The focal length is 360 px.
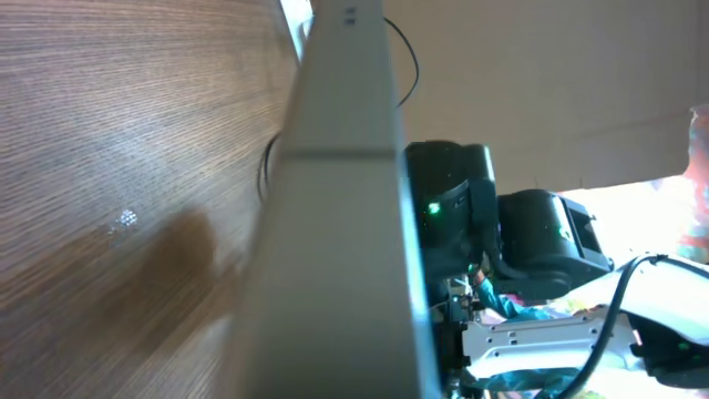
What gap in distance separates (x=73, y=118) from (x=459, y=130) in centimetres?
79.7

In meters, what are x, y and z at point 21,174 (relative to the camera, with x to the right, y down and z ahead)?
(-0.171, -0.014, 0.182)

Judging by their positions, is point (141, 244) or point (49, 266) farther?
point (141, 244)

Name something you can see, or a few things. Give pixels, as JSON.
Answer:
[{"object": "phone", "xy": [343, 222]}]

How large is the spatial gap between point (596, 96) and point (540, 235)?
705 millimetres

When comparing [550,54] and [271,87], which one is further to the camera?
[550,54]

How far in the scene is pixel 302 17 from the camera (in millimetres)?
489

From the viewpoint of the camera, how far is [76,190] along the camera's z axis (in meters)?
0.205

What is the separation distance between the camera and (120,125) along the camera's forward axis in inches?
9.28

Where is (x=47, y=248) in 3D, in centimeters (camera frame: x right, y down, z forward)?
(-16.2, 2.5, 18.7)

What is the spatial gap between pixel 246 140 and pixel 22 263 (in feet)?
0.699

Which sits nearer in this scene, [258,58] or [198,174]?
[198,174]

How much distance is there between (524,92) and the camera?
2.646 ft

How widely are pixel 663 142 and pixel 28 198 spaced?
1.077 metres

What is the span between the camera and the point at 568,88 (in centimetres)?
78.6

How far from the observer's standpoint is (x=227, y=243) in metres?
0.314

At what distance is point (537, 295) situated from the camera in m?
0.264

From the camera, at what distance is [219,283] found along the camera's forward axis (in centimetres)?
29.9
